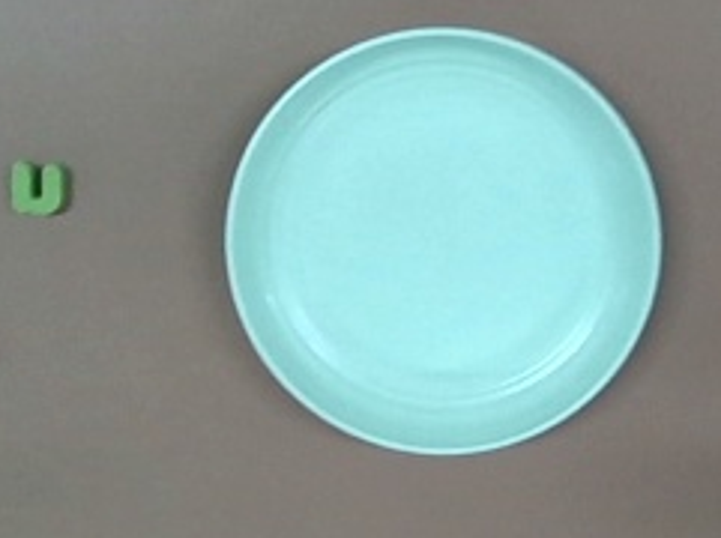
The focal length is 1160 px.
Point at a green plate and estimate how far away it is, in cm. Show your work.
Pixel: (441, 240)
Edges: (225, 242), (662, 242)
Size in pixels = 662 - 225 = 437 px
Real size ≈ 19.9 cm
Distance from the camera = focal length * real size / size in pixels = 1160 * 19.9 / 437 = 52.8 cm
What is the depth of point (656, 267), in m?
0.53
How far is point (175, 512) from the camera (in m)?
0.58
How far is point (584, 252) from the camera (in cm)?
55.3
